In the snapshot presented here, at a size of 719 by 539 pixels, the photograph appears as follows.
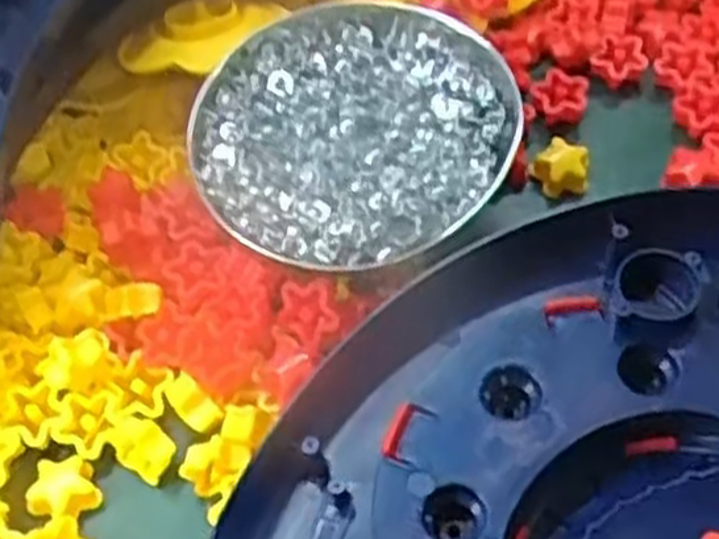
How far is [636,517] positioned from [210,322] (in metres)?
0.170

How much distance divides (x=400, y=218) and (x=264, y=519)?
0.120m

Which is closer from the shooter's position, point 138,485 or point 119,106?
point 138,485

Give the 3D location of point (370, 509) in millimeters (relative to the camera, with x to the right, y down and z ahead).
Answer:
(4, 81, 344)

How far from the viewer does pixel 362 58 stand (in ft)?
1.415

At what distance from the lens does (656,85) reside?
46.5 cm

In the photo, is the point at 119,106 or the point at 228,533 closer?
the point at 228,533

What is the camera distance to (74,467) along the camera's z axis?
1.248ft

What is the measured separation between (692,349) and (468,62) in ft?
0.489

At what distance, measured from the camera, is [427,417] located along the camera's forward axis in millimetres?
357

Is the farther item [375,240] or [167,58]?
[167,58]

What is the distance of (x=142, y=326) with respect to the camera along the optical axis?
395mm

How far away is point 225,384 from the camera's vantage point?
1.236 feet

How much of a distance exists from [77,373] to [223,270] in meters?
0.067

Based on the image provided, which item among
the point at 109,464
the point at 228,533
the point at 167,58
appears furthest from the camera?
the point at 167,58

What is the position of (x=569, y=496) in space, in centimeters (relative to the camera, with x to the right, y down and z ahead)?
(7.4, 8.0, 35.8)

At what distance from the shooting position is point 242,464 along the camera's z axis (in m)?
0.371

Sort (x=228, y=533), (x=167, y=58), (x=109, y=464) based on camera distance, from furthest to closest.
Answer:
(x=167, y=58) > (x=109, y=464) > (x=228, y=533)

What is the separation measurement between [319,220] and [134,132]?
111 millimetres

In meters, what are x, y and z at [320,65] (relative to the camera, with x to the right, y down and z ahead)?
(-0.016, -0.085, 0.429)

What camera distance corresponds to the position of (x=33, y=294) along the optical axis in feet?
1.322

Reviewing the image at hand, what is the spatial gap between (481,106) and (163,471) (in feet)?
0.625

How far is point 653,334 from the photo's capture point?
0.365m
